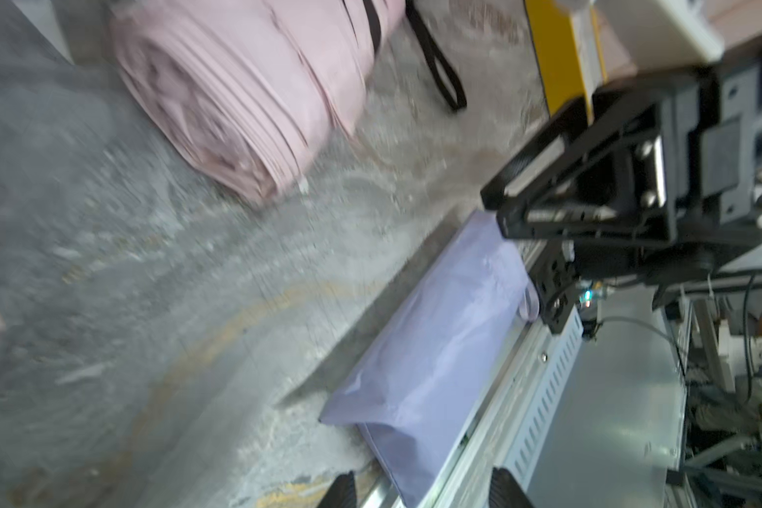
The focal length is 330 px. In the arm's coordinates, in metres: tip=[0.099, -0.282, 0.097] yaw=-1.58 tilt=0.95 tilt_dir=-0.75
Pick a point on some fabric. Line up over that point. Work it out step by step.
Fabric: at (410, 391)
Going straight down, the gripper lands at: (299, 435)
Offset right in the picture ≈ 0.036 m
Offset up in the picture ≈ 0.018 m
Picture right, in the arm's axes = (cos(yaw), sin(yaw)) = (cos(-1.58), sin(-1.58)) = (-0.009, -1.000)
Picture up, in the arm's axes = (-sin(yaw), cos(yaw)) = (1.000, -0.009)
Move = offset right × picture right + offset up × picture up = 0.036 × (-0.009, -1.000) + 0.018 × (1.000, -0.009) = (0.018, -0.036) m
New position = tip + move = (0.099, -0.282) + (0.018, -0.036) = (0.117, -0.318) m
Length of the move = √(0.018² + (-0.036)²) = 0.040 m
Already lined up (within 0.02 m)? 0.040 ≥ 0.02, so no
